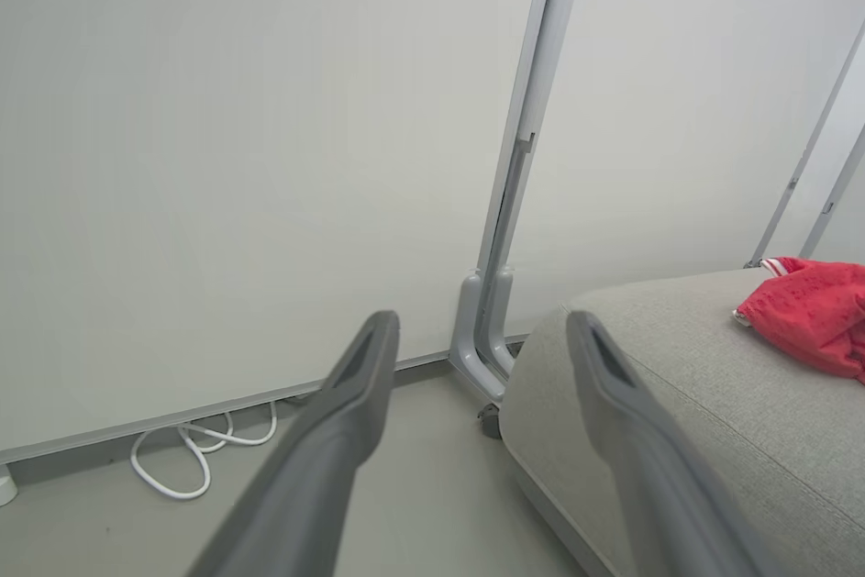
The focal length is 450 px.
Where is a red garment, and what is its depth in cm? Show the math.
Location: (847, 317)
Edges: (826, 370), (862, 266)
Span in pixels = √((862 - 826)² + (370 - 266)²) = 110 px
Physical span ≈ 11.2 cm
Depth = focal length · physical span / span in pixels = 450 · 11.2 / 110 = 45.8 cm
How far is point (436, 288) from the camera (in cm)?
78.3
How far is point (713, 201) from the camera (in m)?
1.162
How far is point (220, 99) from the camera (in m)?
0.475
